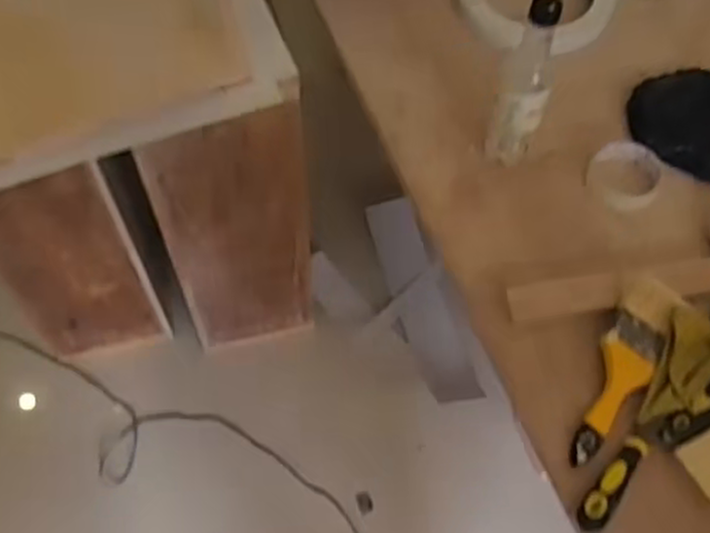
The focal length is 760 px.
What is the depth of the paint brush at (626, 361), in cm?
75.4
